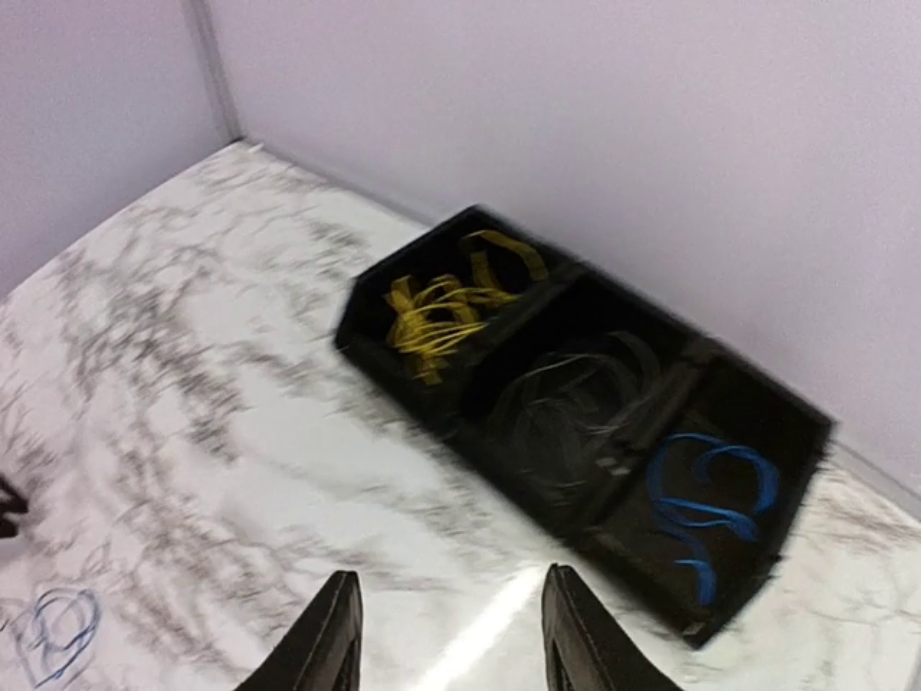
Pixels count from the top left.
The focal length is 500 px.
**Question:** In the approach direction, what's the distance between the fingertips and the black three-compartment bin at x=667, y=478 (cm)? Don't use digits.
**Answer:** Twenty centimetres

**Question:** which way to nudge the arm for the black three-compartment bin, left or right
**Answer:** Right

